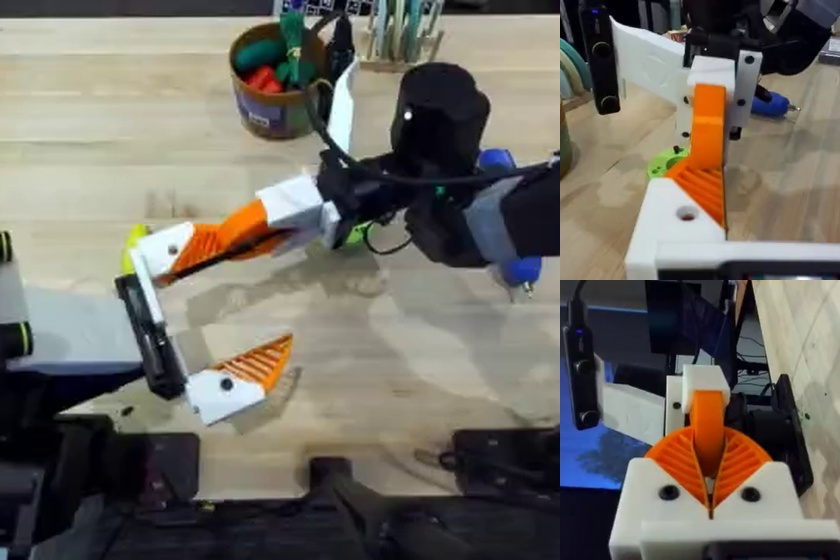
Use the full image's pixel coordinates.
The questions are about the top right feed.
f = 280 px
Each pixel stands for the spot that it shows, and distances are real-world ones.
The spot at column 792, row 212 lies at a distance from the spot at column 814, row 82 of about 430 mm.
Measured from the camera, the spot at column 662, row 20 is 2540 mm away.
Weighing the spot at column 781, row 36 against the spot at column 837, row 267 for camera distance, the nearer is the spot at column 837, row 267.
